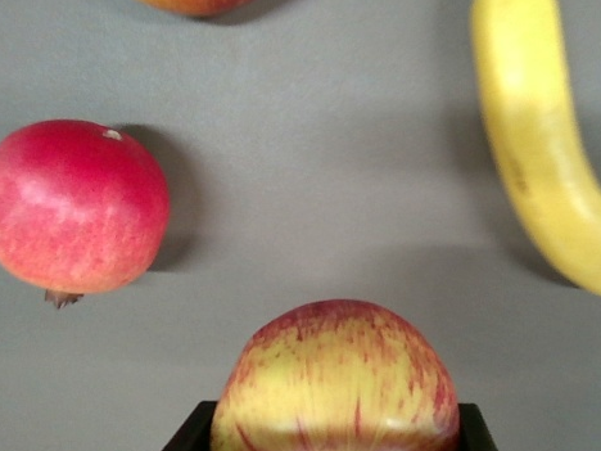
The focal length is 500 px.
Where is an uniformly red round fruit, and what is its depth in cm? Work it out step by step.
Location: (76, 206)
Endpoints: (49, 120), (99, 292)
Size in pixels = sqrt((99 - 49)^2 + (292 - 120)^2) = 179 px
Physical size: about 7.6 cm
Depth = focal length * physical size / size in pixels = 500 * 7.6 / 179 = 21.2 cm
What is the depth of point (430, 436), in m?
0.127
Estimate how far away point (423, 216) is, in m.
0.266
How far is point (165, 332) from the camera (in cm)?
28.9
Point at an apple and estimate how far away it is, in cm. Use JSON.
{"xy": [334, 431], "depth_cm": 12.1}
